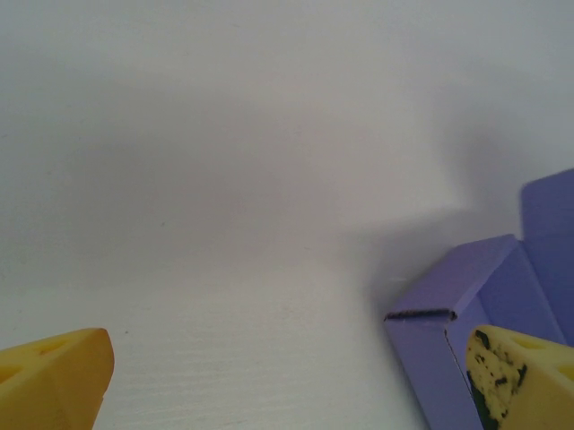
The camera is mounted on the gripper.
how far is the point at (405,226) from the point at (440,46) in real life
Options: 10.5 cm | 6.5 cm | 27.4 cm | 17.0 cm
17.0 cm
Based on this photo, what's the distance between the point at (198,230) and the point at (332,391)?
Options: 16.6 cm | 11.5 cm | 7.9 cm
11.5 cm
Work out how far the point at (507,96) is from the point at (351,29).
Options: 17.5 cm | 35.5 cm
17.5 cm
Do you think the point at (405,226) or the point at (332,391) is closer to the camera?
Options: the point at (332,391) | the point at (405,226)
the point at (332,391)
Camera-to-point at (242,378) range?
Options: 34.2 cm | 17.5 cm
17.5 cm
